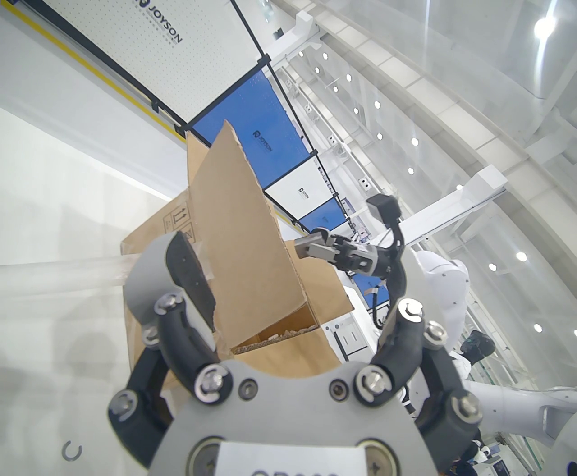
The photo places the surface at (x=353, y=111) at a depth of 7.02 m.
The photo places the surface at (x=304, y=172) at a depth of 3.37 m.
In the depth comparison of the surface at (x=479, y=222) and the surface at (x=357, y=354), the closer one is the surface at (x=357, y=354).
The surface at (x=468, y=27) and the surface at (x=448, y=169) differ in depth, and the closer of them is the surface at (x=468, y=27).
